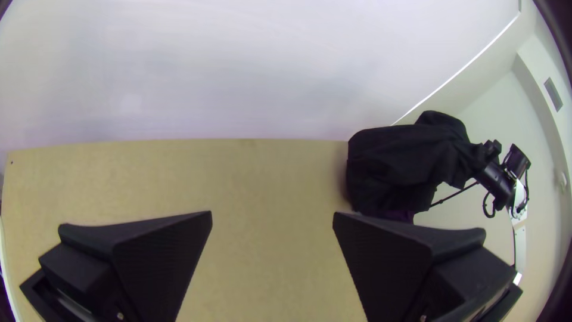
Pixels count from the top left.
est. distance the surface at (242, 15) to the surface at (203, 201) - 0.346 m
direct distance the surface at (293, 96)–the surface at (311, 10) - 0.271 m
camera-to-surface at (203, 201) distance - 0.350 m
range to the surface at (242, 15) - 0.299 m
